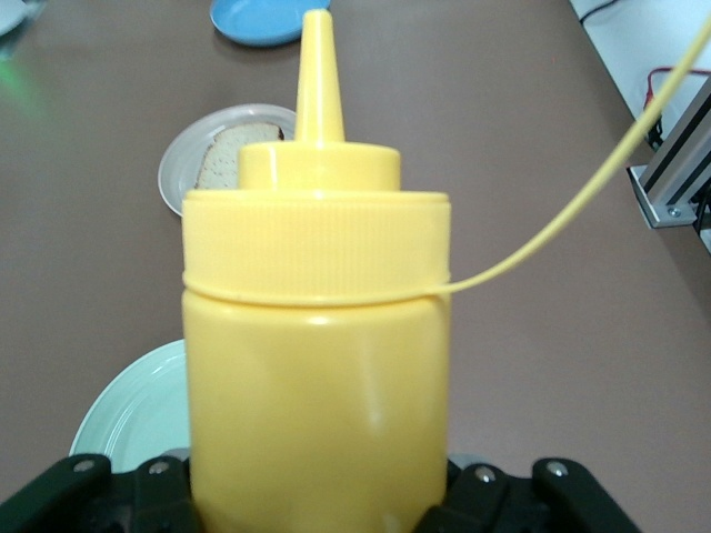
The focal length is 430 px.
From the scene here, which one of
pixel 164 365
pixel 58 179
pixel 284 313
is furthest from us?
pixel 58 179

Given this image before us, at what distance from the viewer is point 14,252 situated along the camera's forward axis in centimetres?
50.3

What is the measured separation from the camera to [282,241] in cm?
7.6

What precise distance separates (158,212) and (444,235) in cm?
50.1

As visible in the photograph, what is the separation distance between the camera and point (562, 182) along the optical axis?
0.487 metres

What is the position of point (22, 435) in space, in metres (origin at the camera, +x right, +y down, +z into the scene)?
(-0.308, 0.154, 0.391)

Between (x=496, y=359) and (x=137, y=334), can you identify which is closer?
(x=496, y=359)

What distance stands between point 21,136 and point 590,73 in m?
0.805

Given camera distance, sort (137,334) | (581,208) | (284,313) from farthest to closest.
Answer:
(581,208)
(137,334)
(284,313)

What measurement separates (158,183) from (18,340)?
0.230 m

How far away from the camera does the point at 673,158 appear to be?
0.413 meters

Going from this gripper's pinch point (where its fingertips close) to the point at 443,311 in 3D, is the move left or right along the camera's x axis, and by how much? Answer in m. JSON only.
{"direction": "right", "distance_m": 0.029}

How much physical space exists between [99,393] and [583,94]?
661 mm

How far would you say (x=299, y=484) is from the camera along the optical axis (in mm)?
83

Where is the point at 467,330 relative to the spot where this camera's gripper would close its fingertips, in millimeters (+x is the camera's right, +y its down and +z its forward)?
(114, -1, 244)

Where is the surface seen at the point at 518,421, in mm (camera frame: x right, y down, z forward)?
(135, 129, 361)

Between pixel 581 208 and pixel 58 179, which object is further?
pixel 58 179

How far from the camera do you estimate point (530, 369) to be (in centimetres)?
38.3

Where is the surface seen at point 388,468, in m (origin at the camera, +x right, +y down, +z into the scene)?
(0.006, 0.041, 0.088)

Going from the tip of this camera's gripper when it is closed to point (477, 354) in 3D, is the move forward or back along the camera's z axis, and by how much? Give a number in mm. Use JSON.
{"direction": "forward", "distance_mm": 231}

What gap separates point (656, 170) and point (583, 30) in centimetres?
31.7

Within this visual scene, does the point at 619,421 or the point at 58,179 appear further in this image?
the point at 58,179

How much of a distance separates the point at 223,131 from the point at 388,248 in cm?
53.7

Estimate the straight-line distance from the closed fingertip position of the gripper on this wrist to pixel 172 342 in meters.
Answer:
0.283

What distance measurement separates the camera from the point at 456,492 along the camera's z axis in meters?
0.103

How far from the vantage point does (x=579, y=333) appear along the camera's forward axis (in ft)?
1.300

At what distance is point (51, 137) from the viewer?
606mm
